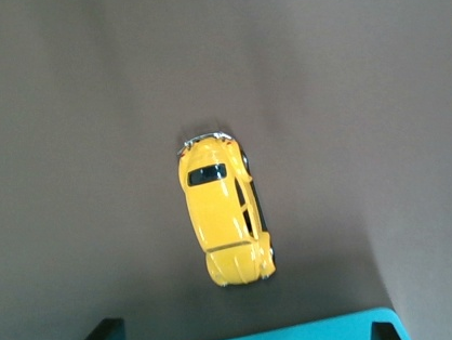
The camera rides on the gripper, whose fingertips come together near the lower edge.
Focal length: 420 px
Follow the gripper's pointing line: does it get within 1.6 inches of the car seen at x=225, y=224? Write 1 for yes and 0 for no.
1
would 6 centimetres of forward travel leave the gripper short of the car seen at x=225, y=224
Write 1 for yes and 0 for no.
1
